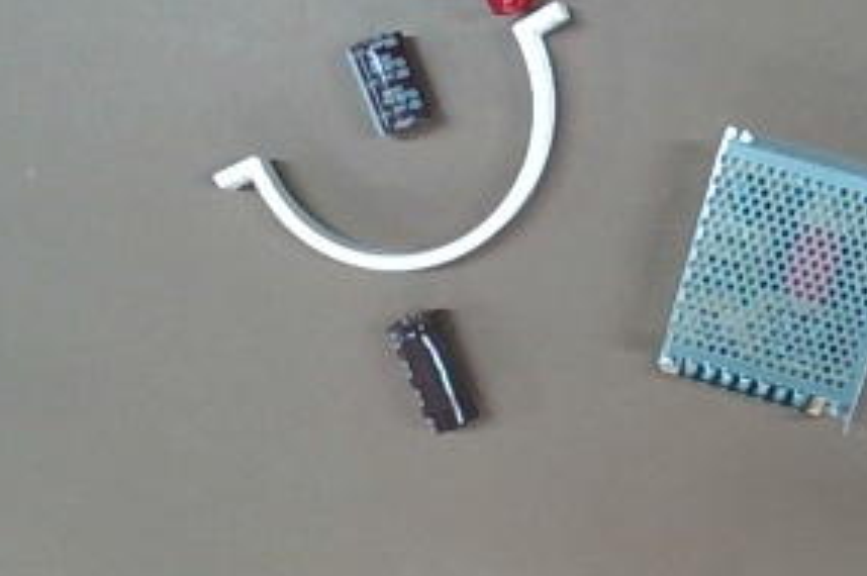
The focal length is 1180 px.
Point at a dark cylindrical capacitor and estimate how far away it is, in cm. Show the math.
Location: (435, 371)
Opposite edges: (413, 313), (460, 425)
Span in pixels = √((460 − 413)² + (425 − 313)²) = 121 px
Actual span ≈ 6.3 cm
Depth = focal length × actual span ÷ span in pixels = 1180 × 6.3 ÷ 121 = 61.4 cm
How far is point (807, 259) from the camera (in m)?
0.569
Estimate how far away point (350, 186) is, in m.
0.617
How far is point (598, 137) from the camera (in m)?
0.603
